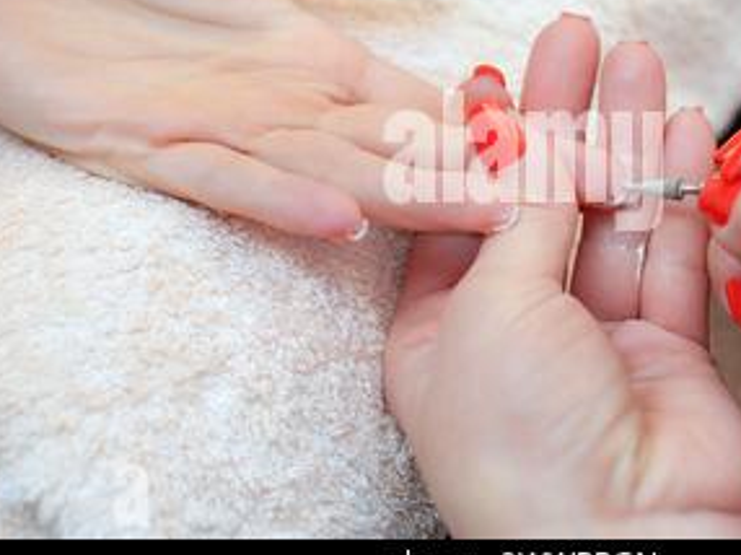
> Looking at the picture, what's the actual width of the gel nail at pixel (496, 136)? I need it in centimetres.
Roughly 1.3 centimetres.
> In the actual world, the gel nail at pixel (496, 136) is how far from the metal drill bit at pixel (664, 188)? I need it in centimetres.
~4.7 centimetres
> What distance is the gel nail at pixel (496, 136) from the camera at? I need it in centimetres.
Roughly 52.5 centimetres.
